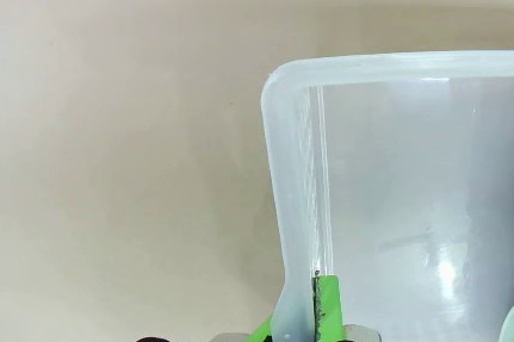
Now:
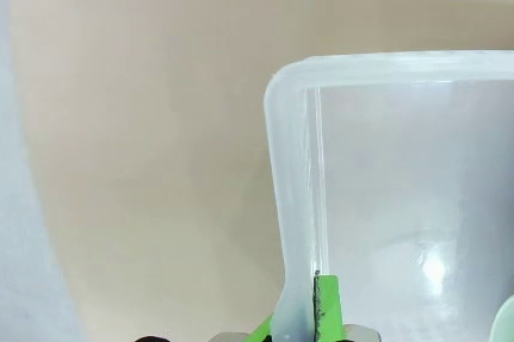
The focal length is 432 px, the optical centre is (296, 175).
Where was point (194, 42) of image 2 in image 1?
out of view
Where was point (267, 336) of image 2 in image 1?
on the gripper
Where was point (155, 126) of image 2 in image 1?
out of view
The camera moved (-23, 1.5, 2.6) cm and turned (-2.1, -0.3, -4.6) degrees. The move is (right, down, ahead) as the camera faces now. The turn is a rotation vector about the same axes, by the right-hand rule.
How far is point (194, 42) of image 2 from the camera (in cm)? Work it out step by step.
Same point in image 1: out of view, so can't triangulate
Estimated depth ≈ 20.6 cm
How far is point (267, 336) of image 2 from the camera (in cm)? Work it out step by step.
Same point in image 1: it moves with the camera, so can't triangulate
Estimated depth ≈ 12.4 cm
